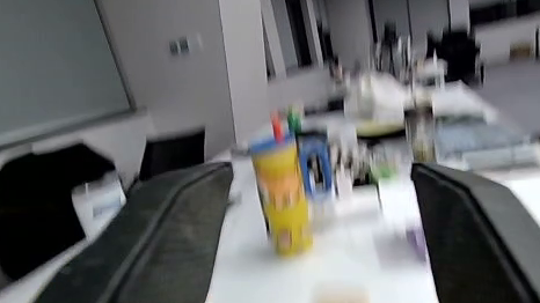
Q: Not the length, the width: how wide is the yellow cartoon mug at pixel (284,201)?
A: 7.6 cm
